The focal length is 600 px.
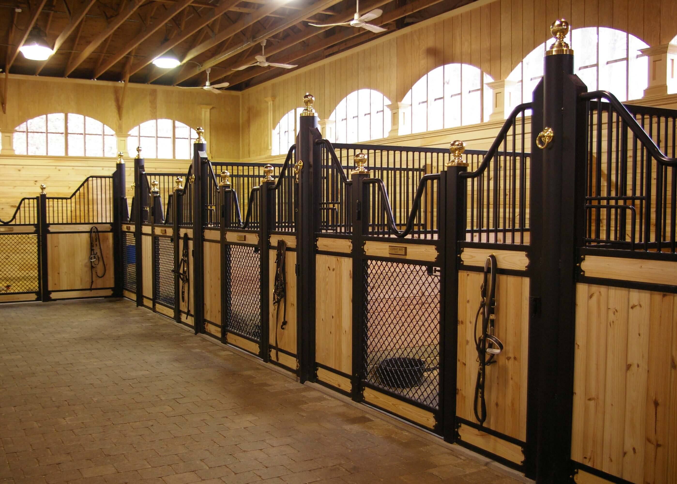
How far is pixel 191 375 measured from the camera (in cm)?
516

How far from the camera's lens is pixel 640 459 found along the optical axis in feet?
8.23

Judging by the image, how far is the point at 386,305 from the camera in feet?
14.4

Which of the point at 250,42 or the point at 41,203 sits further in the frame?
the point at 250,42

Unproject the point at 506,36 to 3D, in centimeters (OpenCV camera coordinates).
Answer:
(254, -309, 902)

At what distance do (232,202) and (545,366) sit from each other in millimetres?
4154

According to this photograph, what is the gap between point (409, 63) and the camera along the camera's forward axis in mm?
11008

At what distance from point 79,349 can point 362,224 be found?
3.64 meters

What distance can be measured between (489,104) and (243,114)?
925 cm

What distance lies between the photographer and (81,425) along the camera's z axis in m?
3.92

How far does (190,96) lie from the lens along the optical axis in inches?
644

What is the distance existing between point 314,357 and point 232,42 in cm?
1079

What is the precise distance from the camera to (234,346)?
6211mm

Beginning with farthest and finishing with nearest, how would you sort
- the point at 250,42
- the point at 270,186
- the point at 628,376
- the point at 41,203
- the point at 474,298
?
the point at 250,42
the point at 41,203
the point at 270,186
the point at 474,298
the point at 628,376

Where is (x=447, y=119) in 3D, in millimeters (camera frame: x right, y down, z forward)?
(1857, -2090, 10219)

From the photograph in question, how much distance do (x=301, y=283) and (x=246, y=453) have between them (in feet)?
5.61

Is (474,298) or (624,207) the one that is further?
(474,298)

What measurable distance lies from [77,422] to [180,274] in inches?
134

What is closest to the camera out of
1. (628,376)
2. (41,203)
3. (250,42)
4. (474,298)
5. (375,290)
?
(628,376)

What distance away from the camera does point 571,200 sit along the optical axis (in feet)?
8.96

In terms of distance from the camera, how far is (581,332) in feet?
8.98

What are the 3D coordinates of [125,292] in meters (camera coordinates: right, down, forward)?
(-3.54, 0.84, 9.96)

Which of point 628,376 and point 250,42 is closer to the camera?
point 628,376
